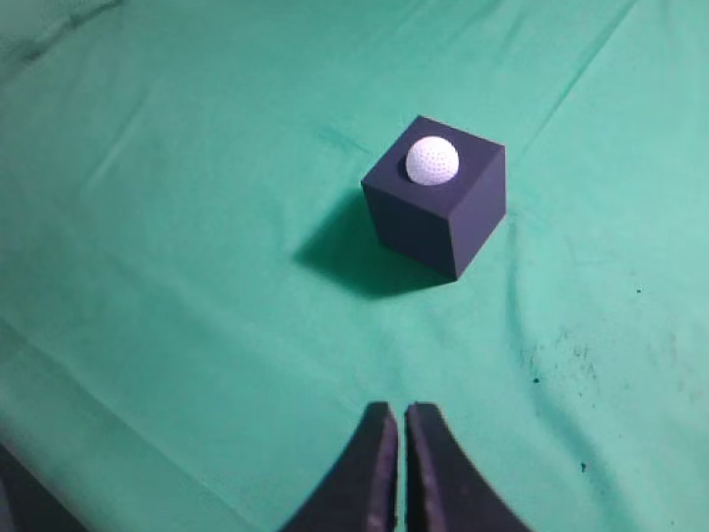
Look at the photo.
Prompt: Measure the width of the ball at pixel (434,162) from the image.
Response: 0.039 m

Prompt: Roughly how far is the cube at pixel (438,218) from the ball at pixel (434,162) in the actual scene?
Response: 0.043 m

